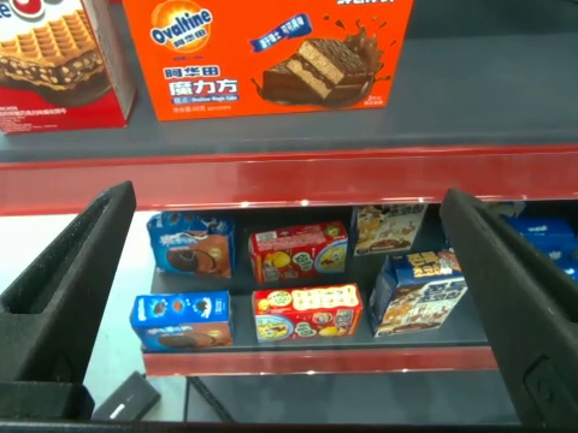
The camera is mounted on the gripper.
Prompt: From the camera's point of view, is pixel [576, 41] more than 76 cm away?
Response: nope

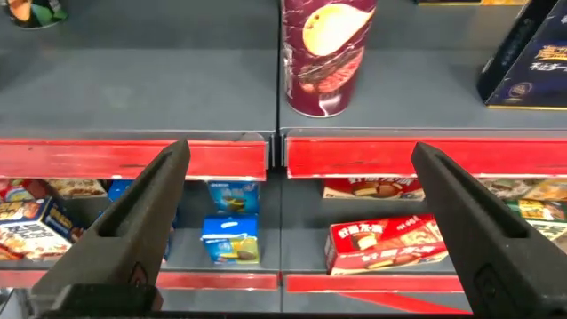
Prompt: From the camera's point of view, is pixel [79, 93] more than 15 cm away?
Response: yep

